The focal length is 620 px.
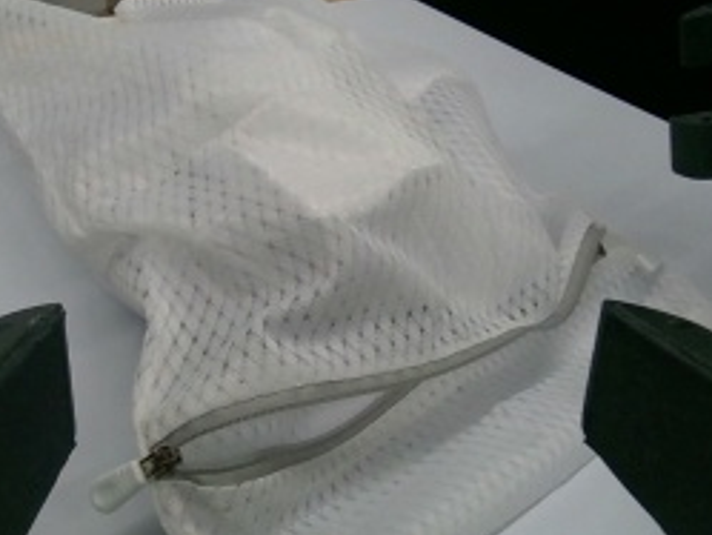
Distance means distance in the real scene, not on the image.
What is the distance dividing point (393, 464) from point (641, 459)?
138mm

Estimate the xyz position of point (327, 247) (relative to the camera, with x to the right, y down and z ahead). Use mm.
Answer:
(-9, -6, 195)

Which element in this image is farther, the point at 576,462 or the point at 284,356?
the point at 576,462

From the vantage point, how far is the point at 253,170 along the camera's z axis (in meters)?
0.21

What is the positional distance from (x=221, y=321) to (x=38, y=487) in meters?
0.11

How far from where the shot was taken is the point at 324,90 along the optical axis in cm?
24.3

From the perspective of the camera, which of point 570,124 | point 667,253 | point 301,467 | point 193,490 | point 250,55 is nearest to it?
point 193,490

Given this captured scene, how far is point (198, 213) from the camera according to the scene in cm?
20.4

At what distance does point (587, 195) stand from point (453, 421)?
0.654 feet

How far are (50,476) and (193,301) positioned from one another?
0.11 meters

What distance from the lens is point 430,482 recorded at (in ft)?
0.71

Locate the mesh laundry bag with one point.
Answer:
(330, 241)

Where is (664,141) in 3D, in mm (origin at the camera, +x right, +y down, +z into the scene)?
(202, -83, 449)

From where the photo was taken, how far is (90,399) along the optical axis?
214 mm

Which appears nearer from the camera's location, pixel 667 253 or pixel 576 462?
pixel 576 462

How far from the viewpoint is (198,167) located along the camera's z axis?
21.4cm

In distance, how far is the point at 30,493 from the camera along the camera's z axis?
0.08 metres

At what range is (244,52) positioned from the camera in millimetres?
250
